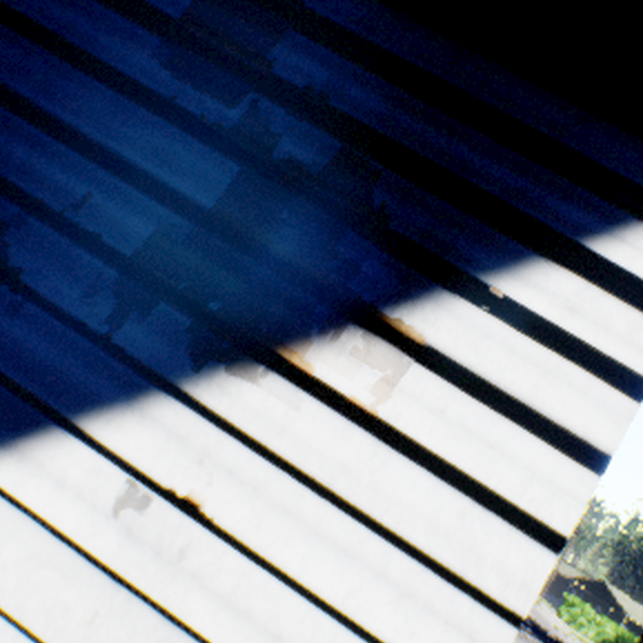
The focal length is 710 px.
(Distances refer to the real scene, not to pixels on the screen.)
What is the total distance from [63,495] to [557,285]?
147 cm

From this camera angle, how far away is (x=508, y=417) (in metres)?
1.90

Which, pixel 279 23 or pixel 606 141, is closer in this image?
pixel 606 141

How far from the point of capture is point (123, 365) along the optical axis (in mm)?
2097

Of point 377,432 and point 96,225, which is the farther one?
point 96,225

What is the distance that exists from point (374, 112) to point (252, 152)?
0.40 meters

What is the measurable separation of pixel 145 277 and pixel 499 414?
1.09 m

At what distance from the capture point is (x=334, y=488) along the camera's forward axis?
193 centimetres

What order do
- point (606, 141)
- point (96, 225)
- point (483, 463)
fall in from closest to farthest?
1. point (483, 463)
2. point (606, 141)
3. point (96, 225)

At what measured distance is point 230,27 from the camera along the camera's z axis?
2.32m

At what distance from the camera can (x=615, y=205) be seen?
1989mm

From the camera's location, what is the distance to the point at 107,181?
2245mm

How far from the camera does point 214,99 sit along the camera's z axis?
2261 millimetres

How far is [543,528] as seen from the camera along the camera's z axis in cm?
182

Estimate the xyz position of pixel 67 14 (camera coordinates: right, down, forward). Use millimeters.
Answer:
(-814, -1012, 2414)

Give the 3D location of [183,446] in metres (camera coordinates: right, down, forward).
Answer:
(-0.36, 0.33, 2.02)

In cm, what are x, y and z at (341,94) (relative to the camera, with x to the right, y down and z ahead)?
(7, -71, 220)

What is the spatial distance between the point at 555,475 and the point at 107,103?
1.75 metres

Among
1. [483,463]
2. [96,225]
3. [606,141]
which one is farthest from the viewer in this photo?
[96,225]

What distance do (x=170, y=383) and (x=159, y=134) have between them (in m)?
0.78

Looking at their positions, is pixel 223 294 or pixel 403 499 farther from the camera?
pixel 223 294

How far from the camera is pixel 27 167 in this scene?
90.4 inches

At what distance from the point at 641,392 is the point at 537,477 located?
371 mm
